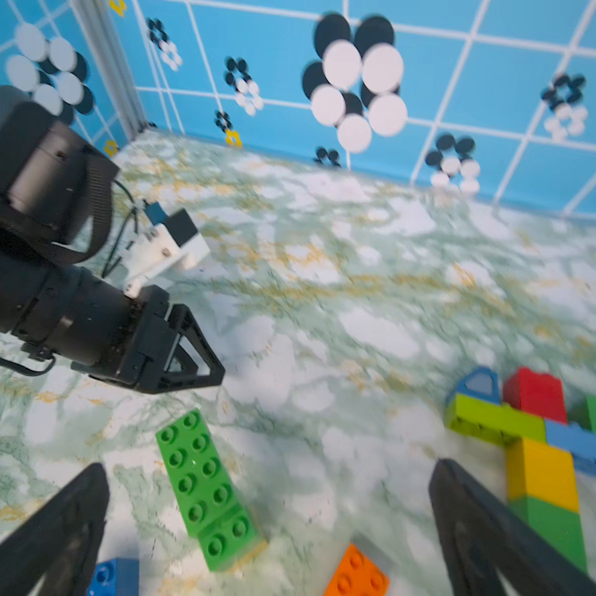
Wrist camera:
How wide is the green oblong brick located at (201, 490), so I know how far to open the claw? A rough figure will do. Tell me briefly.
Looks like 3 cm.
